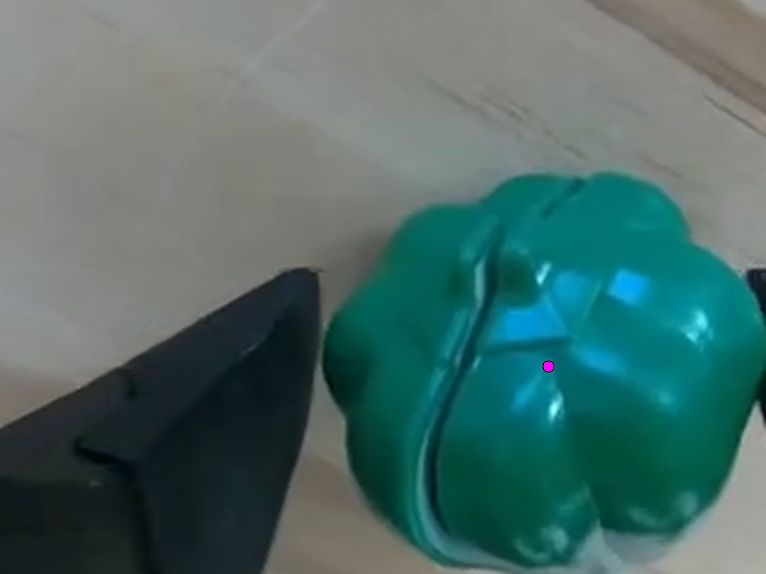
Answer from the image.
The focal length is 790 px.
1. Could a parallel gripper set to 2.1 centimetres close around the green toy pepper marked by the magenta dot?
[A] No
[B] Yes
A
